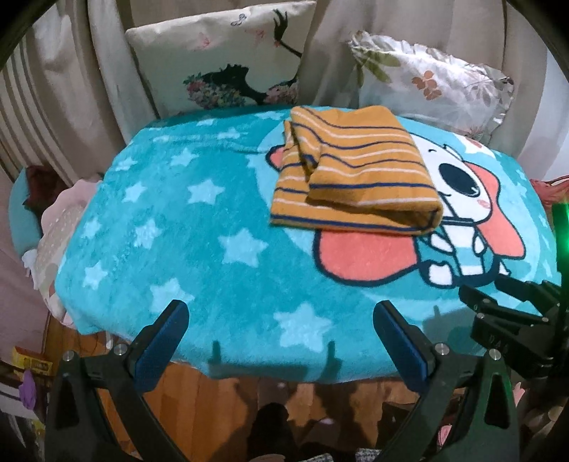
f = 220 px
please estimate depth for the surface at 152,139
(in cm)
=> The surface at 152,139 appears at a camera distance of 38.6 cm.
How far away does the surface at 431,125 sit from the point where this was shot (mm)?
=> The camera sees the surface at 431,125 at a depth of 407 mm.
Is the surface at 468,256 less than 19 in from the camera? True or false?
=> True.
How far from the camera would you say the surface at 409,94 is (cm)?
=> The surface at 409,94 lies at roughly 35.7 cm from the camera.
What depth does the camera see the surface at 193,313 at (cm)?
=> The depth of the surface at 193,313 is 21.4 cm.
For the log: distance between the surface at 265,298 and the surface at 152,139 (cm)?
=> Between the surface at 265,298 and the surface at 152,139, the distance is 42.2 cm.
